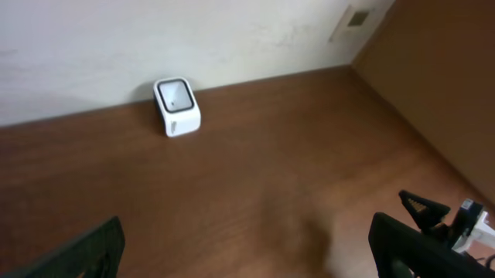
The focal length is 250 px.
Planning a pinch grasp on the small box at (174, 96): how wide is it? Use inches. Just the number.
3.5
Work out how far the small box at (174, 96) is from the camera's viewpoint. Use inches. Just the number.
23.9
Check the length of the small box at (174, 96). Use inches. Just the number.
5.4
